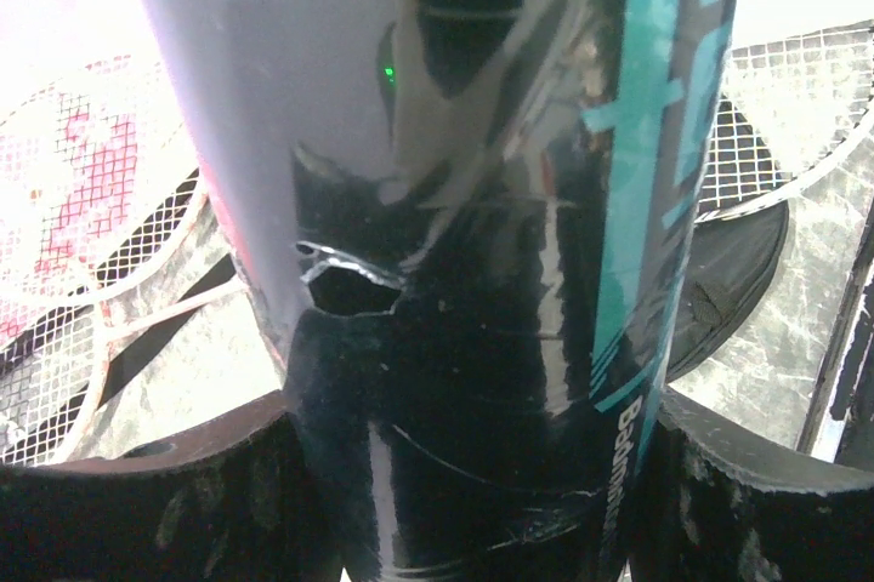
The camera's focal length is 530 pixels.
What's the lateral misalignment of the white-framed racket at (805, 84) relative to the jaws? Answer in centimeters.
It comes to 17.3cm right.
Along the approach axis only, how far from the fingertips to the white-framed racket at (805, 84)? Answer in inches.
Approx. 8.1in.
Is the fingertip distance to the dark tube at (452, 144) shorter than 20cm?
Yes
